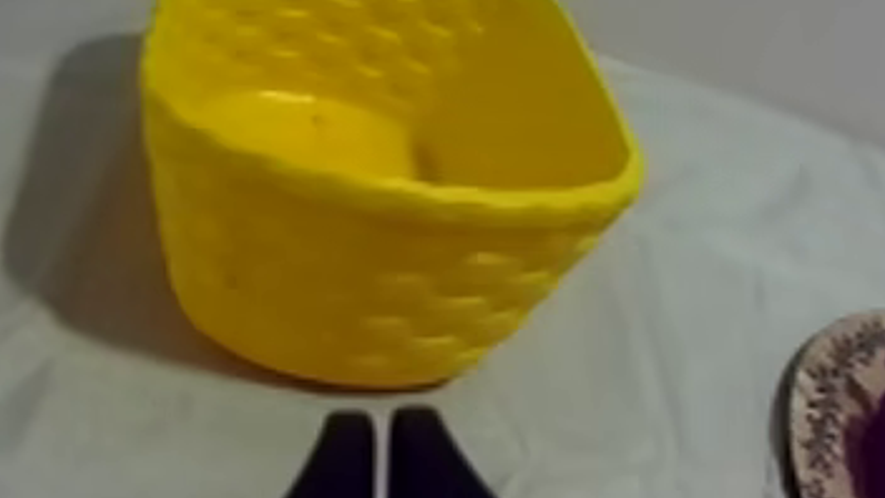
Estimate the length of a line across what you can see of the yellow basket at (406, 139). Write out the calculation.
Actual span ≈ 16.7 cm
Opposite edges: (144, 105), (627, 202)
Span in pixels = √((627 − 144)² + (202 − 105)²) = 493 px
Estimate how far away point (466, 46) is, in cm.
50.7
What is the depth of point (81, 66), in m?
0.510
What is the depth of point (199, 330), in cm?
38.8
